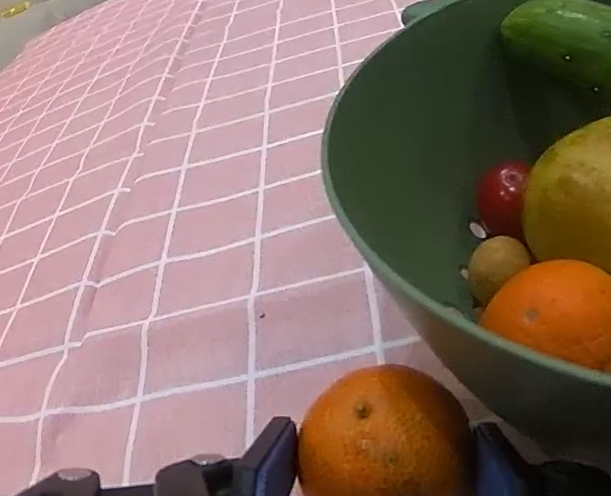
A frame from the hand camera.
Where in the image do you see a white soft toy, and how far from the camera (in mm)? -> I don't see a white soft toy.
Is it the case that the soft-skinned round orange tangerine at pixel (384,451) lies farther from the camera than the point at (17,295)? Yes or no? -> No.
